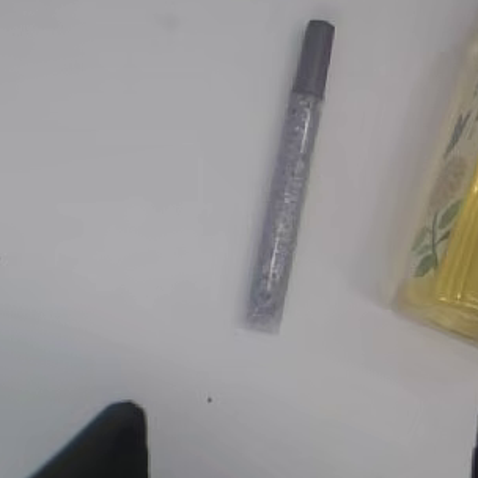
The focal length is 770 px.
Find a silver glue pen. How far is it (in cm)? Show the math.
Location: (282, 224)
Opposite edges: (260, 329), (322, 22)
Size in the image = sqrt((322 - 260)^2 + (329 - 22)^2) = 313 px
Actual size: about 12.7 cm
Distance = focal length * actual size / size in the image = 770 * 12.7 / 313 = 31.2 cm
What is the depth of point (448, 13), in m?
0.342
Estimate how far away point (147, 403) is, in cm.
29.3
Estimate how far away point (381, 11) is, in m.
0.335
